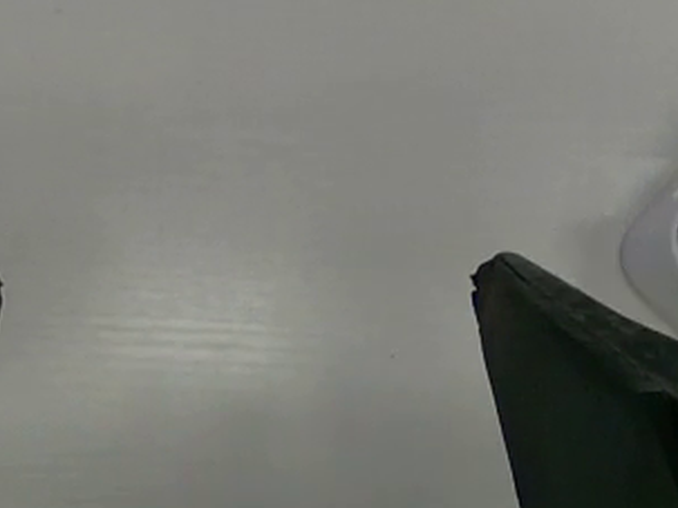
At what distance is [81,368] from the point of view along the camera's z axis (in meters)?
0.29

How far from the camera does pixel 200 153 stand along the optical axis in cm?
30.7

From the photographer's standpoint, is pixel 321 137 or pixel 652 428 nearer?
pixel 652 428

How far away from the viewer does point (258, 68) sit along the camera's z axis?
31.4cm

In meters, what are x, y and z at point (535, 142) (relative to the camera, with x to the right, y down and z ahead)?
(0.071, -0.041, 0.321)

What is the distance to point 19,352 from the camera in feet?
0.95

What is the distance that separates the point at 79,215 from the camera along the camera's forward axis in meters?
0.30

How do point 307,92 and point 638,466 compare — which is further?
point 307,92

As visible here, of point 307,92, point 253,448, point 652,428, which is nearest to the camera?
point 652,428

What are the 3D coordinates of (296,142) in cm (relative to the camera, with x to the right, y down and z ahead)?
(-1.6, -4.0, 31.2)

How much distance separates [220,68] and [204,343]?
0.10 meters

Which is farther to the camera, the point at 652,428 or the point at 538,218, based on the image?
the point at 538,218

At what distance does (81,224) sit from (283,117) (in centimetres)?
8.1

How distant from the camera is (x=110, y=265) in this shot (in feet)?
0.98

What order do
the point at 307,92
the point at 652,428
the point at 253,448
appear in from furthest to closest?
the point at 307,92
the point at 253,448
the point at 652,428

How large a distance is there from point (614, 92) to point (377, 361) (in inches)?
5.24

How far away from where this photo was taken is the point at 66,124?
30.3 centimetres

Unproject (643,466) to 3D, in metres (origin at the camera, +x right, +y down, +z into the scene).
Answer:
(0.030, 0.021, 0.091)

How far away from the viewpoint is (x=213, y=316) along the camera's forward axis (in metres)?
0.30

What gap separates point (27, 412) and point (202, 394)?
0.06m

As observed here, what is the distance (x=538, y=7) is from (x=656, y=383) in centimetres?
26.4

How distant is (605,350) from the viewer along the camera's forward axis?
102 millimetres

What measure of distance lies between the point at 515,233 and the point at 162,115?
0.13m
